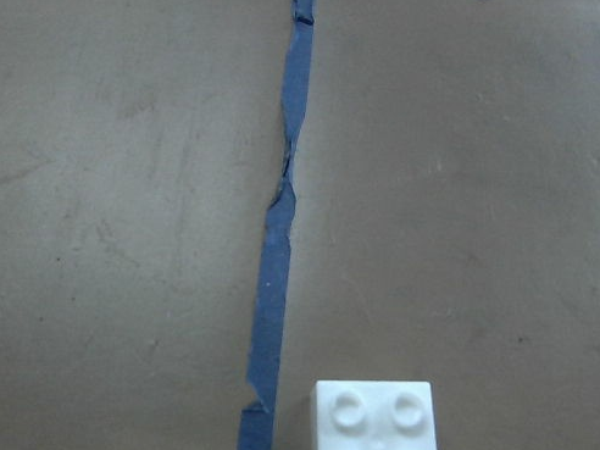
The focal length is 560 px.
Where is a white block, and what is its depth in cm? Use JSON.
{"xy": [375, 433], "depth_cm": 14.9}
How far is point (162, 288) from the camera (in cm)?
18.7
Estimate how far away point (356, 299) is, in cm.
18.5
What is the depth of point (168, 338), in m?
0.180
